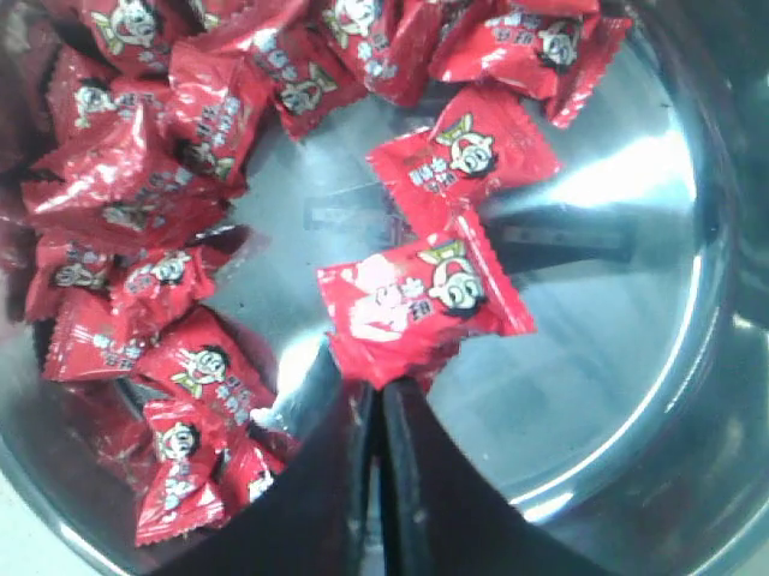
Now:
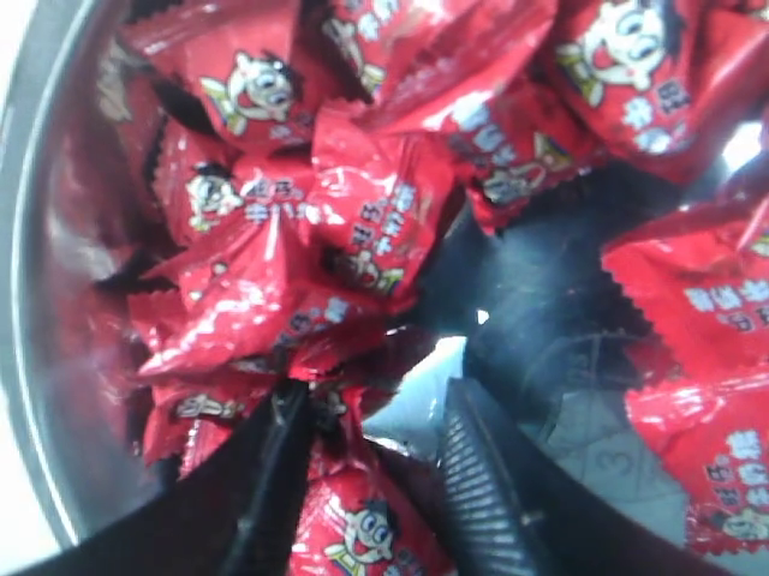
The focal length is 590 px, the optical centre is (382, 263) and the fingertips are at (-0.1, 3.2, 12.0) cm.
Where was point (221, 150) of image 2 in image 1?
[102, 71]
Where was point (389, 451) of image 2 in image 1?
[225, 319]
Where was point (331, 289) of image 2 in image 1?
[179, 164]
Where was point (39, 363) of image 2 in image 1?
out of view
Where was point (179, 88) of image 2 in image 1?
[74, 19]
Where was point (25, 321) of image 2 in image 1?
out of view
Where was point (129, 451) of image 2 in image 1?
[10, 323]
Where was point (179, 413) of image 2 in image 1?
[57, 280]
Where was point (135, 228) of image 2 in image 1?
[25, 139]
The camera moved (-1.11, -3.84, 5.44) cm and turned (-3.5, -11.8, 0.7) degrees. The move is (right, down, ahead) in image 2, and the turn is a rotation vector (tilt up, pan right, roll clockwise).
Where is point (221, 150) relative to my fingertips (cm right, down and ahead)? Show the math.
Same point in image 1: (102, 71)
Lens distortion: small
Without the rotation = (102, 71) rotated by (3.5, 11.8, -0.7) degrees = (233, 48)
Shift in y = 48 − 150 = -102 px
Pixels from centre = 48 − 263 = -215 px
Depth = (focal length × move down − pixels from centre × move ahead) / shift = (590 × (-3.84) − (-215) × 5.44) / (-102) = (-2265.6 − (-1169.6)) / (-102) = -1096 / (-102) = 10.7 cm
Right of the camera = (x − centre x) × depth / focal length = (221 − 382) × 10.7 / 590 = -2.9 cm
Down from the camera = (y − centre y) × depth / focal length = (150 − 263) × 10.7 / 590 = -2.0 cm
Offset = (right, down, depth) − fingertips = (-2.9, -2.0, 10.7) − (-0.1, 3.2, 12.0) = (-2.8, -5.2, -1.3) cm
If I closed now, would that point be between the fingertips? no
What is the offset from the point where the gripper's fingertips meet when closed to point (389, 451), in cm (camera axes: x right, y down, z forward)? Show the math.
Same point in image 1: (225, 319)
Lens distortion: small
Without the rotation = (225, 319) rotated by (3.5, 11.8, -0.7) degrees = (351, 283)
Shift in y = 283 − 451 = -168 px
Pixels from centre = 283 − 263 = 20 px
Depth = (focal length × move down − pixels from centre × move ahead) / shift = (590 × (-3.84) − 20 × 5.44) / (-168) = (-2265.6 − 108.8) / (-168) = -2374.4 / (-168) = 14.1 cm
Right of the camera = (x − centre x) × depth / focal length = (389 − 382) × 14.1 / 590 = 0.2 cm
Down from the camera = (y − centre y) × depth / focal length = (451 − 263) × 14.1 / 590 = 4.5 cm
Offset = (right, down, depth) − fingertips = (0.2, 4.5, 14.1) − (-0.1, 3.2, 12.0) = (0.3, 1.3, 2.1) cm
If I closed now, would that point be between the fingertips? no
